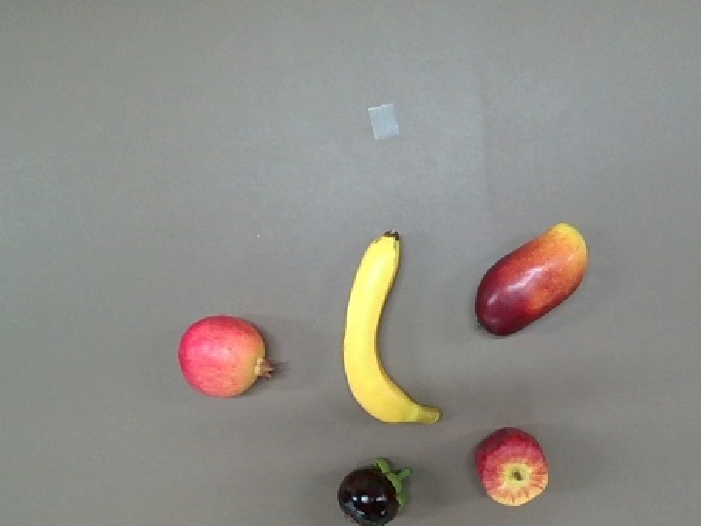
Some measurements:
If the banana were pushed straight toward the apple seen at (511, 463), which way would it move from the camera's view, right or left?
Right
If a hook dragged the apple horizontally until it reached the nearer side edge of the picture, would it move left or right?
Right
